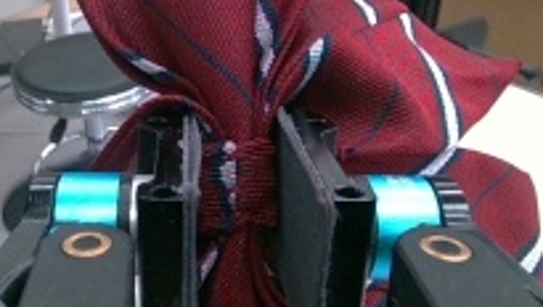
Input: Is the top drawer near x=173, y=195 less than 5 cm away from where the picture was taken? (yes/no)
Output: I'd need a view that shows the top drawer, and this one doesn't.
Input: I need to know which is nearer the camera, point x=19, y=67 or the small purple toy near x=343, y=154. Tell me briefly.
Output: This photo doesn't show any small purple toy.
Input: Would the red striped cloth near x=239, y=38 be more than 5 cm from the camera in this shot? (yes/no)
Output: yes
